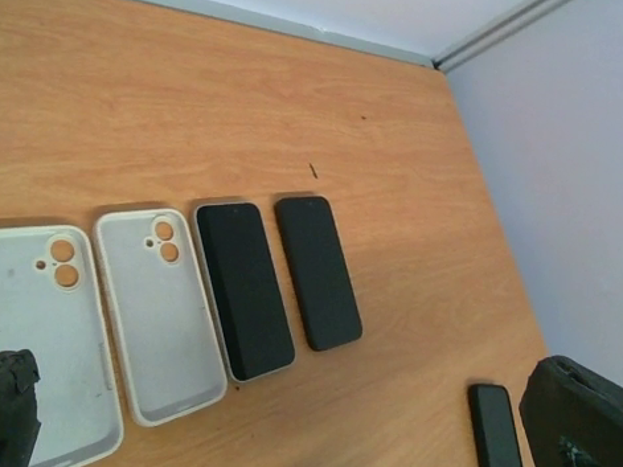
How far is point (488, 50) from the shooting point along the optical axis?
843 mm

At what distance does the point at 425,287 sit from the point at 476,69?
0.430 metres

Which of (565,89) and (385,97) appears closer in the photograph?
(385,97)

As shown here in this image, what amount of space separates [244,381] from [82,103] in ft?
0.829

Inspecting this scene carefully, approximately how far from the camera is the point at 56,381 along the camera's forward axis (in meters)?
0.316

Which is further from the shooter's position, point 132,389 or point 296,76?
point 296,76

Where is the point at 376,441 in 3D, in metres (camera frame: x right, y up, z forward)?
(0.060, -0.192, 0.497)

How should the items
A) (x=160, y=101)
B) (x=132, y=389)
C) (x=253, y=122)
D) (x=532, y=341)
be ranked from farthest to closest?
1. (x=532, y=341)
2. (x=253, y=122)
3. (x=160, y=101)
4. (x=132, y=389)

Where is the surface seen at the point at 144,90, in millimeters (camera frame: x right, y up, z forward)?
(-144, 123, 431)

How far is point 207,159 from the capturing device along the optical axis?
457 millimetres

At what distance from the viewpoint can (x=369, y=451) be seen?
0.488 metres

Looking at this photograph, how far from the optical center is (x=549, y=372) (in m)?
0.090

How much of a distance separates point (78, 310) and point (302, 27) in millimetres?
458

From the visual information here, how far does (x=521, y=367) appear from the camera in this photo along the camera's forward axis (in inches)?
28.62

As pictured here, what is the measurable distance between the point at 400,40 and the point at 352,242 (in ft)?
1.281

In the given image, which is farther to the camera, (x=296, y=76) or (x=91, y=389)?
(x=296, y=76)

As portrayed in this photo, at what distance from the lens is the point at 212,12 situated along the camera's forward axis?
1.739ft

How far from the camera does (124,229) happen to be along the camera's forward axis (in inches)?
14.88

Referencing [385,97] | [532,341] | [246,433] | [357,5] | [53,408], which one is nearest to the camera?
[53,408]

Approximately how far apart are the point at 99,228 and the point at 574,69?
713 millimetres

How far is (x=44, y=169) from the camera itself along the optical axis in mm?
351

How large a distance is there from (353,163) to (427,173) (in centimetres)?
15.5

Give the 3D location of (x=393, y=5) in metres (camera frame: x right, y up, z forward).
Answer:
(0.109, 0.302, 0.675)
